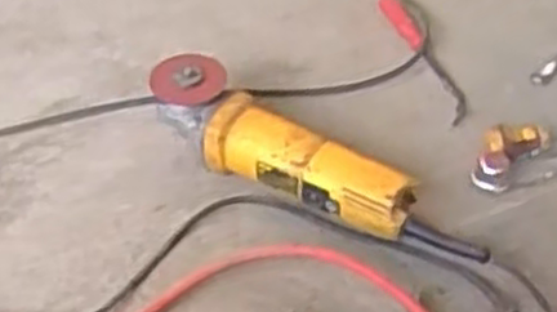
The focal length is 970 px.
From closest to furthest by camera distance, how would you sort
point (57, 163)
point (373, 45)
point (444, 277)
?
point (444, 277), point (57, 163), point (373, 45)

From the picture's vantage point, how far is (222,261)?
0.882 metres

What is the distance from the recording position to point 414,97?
1.032 m

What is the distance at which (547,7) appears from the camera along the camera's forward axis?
114.1 centimetres

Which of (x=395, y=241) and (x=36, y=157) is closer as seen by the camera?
(x=395, y=241)

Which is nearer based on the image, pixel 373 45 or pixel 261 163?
pixel 261 163

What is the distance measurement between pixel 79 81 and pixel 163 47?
0.110m

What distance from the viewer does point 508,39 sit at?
109.2 cm

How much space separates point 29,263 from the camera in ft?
2.961

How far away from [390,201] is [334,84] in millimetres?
224

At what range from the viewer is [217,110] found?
3.054ft

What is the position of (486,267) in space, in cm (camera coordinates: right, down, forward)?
(17.9, 9.6, 85.6)

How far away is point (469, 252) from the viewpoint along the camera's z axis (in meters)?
0.860

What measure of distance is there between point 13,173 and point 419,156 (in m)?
0.411

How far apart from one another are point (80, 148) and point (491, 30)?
0.477 metres

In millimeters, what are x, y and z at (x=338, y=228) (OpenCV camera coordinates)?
(55, 67, 900)

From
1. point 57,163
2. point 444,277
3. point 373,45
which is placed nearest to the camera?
point 444,277

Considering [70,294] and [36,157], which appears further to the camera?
[36,157]

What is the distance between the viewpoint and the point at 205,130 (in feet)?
3.057

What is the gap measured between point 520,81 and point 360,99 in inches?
6.68

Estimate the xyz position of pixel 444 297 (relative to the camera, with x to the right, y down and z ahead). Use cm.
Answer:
(14.1, 12.1, 84.9)

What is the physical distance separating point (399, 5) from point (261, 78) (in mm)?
185

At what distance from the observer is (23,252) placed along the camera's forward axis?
913 mm
